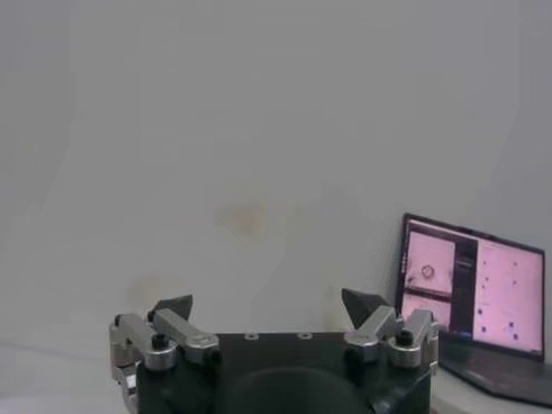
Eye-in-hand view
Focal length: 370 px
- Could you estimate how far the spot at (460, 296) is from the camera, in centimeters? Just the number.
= 77.6
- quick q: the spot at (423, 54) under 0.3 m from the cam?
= No.
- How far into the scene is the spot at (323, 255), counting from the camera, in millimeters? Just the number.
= 754
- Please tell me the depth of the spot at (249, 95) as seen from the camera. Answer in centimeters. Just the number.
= 73.9
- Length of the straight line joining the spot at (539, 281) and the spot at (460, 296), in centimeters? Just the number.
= 20.9
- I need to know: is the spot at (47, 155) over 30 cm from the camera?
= Yes.
